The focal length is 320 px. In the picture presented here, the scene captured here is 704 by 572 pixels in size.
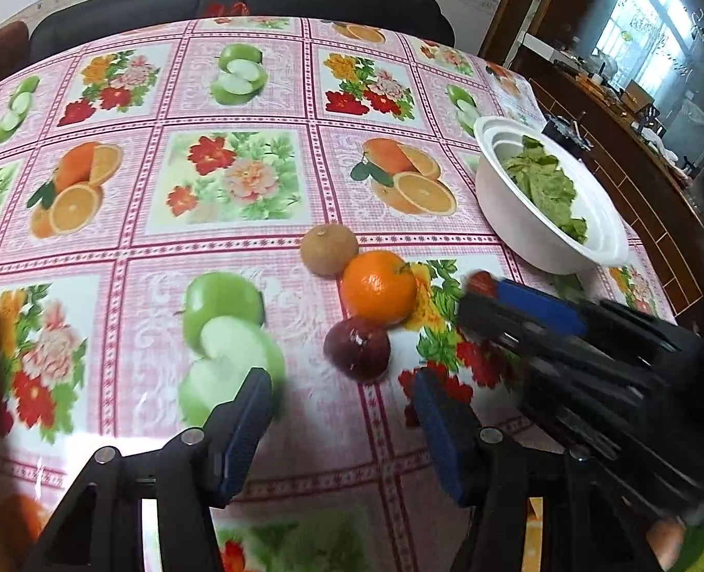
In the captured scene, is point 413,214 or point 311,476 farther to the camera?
point 413,214

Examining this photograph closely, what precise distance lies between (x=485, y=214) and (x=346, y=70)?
0.636 feet

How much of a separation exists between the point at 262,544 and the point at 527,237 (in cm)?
21.3

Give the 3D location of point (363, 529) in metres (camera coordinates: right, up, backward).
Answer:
(0.006, -0.103, -0.106)

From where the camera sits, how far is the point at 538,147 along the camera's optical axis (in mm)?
214

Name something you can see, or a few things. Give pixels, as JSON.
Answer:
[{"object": "green striped sleeve", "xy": [699, 563]}]

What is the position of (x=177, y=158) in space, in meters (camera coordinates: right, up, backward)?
(-0.118, 0.088, -0.181)

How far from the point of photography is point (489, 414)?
5.73 inches

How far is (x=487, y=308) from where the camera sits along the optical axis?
0.131 m

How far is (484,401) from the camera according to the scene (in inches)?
5.88

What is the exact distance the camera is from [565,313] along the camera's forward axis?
13.1 centimetres

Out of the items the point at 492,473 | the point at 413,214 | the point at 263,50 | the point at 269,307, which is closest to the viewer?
the point at 492,473

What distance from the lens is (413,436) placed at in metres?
0.133

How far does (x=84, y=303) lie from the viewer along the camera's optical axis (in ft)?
0.399

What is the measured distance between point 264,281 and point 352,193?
0.084 meters

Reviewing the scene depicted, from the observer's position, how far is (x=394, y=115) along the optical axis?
0.262 m

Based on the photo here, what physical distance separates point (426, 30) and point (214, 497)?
1502 millimetres

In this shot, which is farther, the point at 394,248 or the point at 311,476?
the point at 394,248
